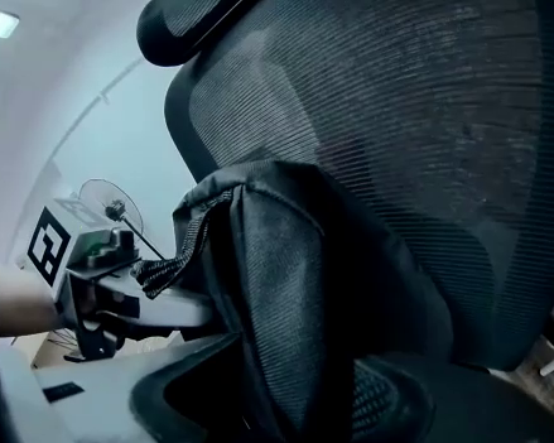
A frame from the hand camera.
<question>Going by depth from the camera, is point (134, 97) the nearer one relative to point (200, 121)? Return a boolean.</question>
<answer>False</answer>
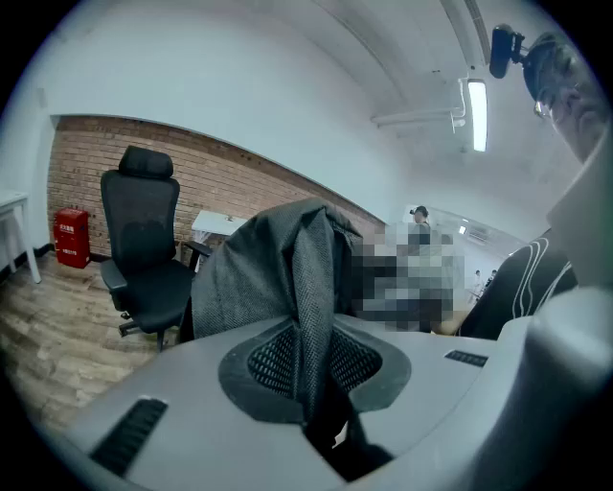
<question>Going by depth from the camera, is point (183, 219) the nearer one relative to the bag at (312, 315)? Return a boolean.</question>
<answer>False</answer>
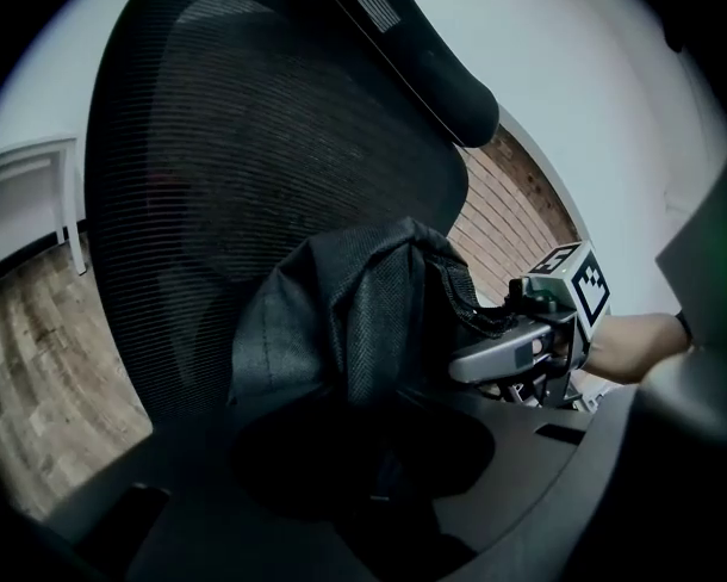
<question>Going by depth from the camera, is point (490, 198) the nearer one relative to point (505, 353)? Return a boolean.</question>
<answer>False</answer>
